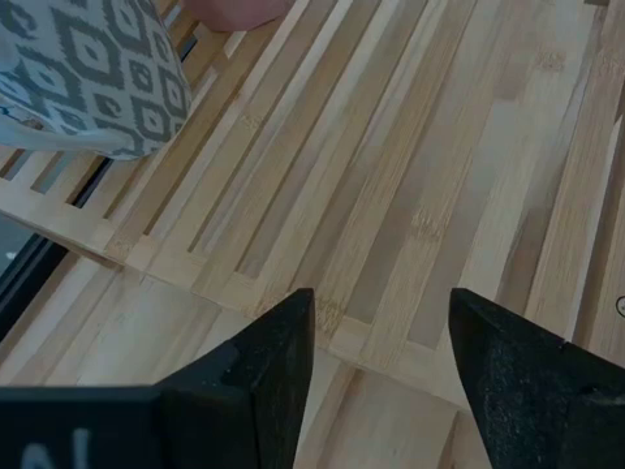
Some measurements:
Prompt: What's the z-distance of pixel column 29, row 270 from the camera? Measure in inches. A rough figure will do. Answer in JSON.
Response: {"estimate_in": 16}

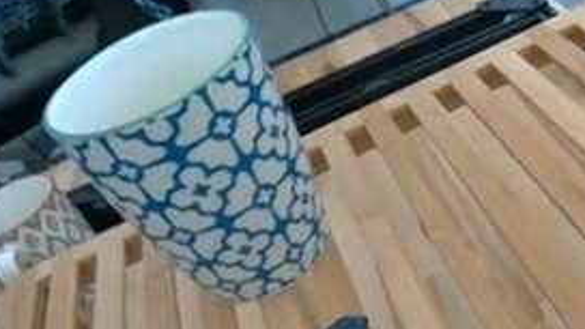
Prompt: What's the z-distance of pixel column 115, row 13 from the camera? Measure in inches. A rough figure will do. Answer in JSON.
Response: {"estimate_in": 25}

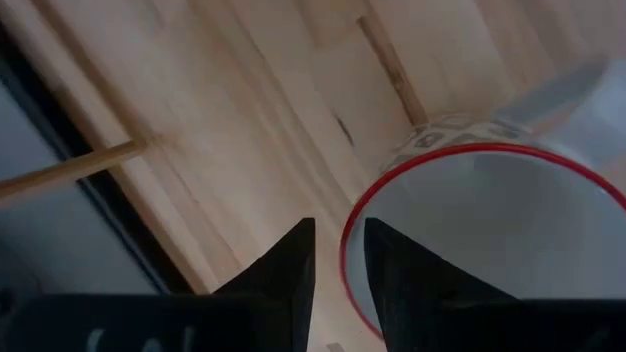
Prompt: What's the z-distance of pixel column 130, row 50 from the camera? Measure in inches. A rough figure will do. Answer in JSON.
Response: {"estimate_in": 9}

